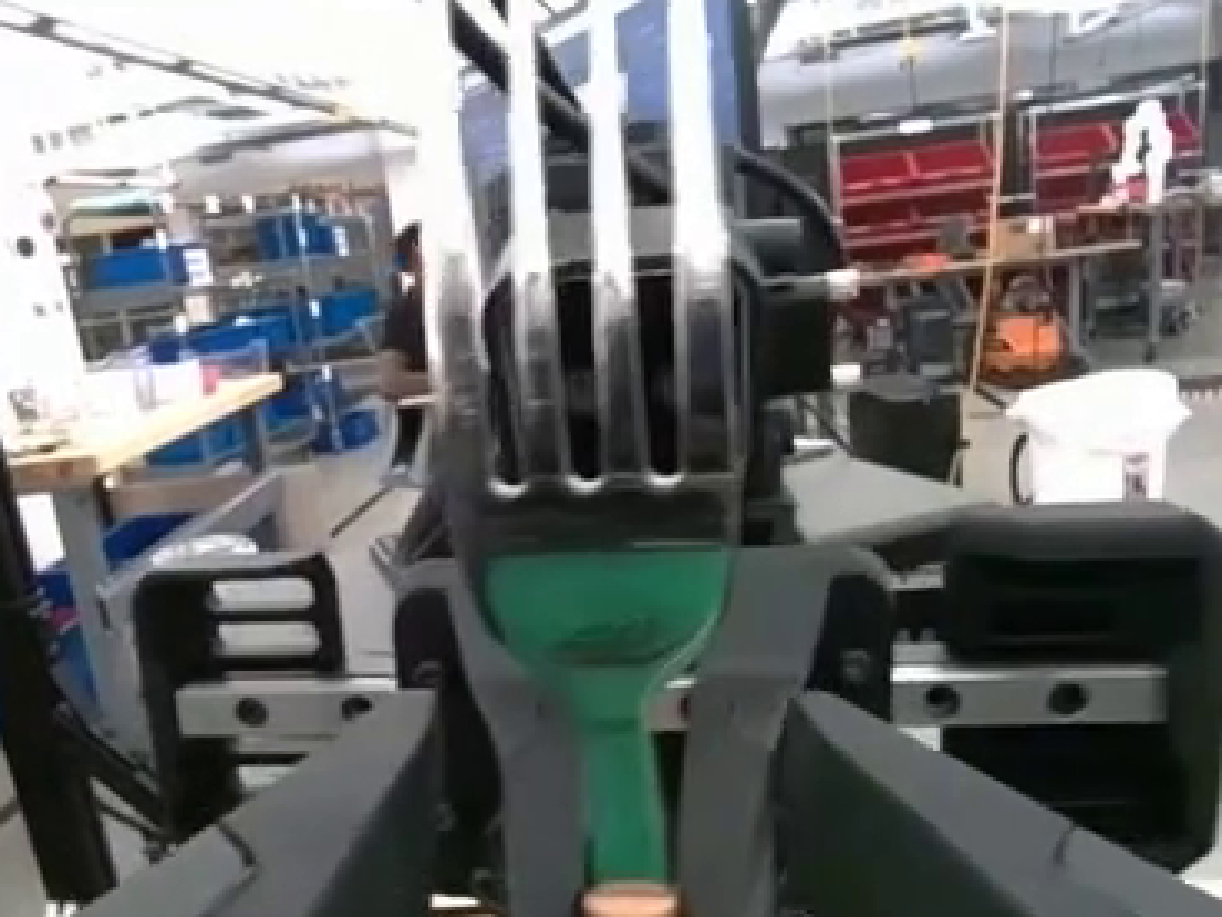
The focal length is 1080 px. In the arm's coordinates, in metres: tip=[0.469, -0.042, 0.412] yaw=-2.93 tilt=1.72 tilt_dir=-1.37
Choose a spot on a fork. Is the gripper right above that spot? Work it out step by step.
Fork: pixel (596, 549)
Going straight down, the gripper lands at: (598, 737)
Offset right in the image ≈ 0.002 m
Offset up in the image ≈ 0.001 m
Image right, in the arm's axes = (cos(yaw), sin(yaw)) = (cos(-2.93), sin(-2.93)) = (-0.978, -0.210)
Image up, in the arm's axes = (-sin(yaw), cos(yaw)) = (0.210, -0.978)
Move = offset right × image right + offset up × image up = 0.002 × (-0.978, -0.210) + 0.001 × (0.210, -0.978) = (-0.002, -0.001) m
Goal = tip + move = (0.469, -0.042) + (-0.002, -0.001) = (0.467, -0.043) m
Distance to move = √((-0.002)² + (-0.001)²) = 0.002 m
Lined up (within 0.02 m)? 0.002 < 0.02, so yes
